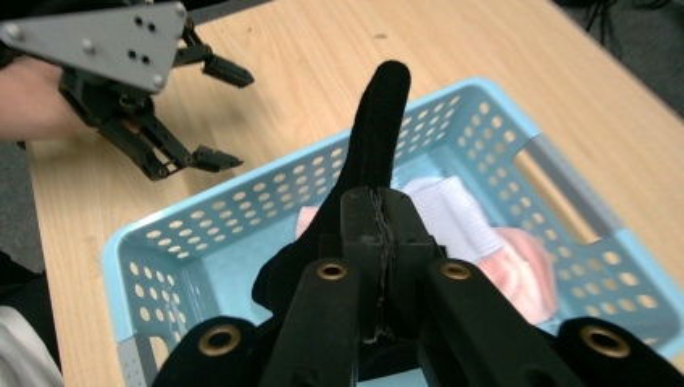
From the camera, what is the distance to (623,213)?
1.023ft

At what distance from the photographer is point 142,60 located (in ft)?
0.679

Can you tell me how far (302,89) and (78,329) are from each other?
0.934ft

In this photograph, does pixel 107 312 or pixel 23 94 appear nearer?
pixel 23 94

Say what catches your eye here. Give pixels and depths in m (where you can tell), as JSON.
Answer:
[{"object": "sock", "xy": [375, 137]}, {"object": "basket", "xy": [242, 218], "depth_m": 0.265}]

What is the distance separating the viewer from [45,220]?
30.2cm

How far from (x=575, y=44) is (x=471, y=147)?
0.220 m

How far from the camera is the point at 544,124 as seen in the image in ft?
1.145

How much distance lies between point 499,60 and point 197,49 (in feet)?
1.011

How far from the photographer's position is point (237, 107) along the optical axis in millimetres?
354

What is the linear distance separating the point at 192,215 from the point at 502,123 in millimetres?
231

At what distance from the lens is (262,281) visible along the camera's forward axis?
0.265 m

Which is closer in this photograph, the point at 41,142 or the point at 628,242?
the point at 628,242

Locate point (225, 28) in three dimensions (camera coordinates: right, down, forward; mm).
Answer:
(-132, -190, 398)

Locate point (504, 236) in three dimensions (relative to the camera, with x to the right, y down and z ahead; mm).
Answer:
(135, 34, 287)

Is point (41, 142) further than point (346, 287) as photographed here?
Yes

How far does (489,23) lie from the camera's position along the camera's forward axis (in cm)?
40.5

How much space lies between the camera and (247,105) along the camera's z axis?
1.164 feet
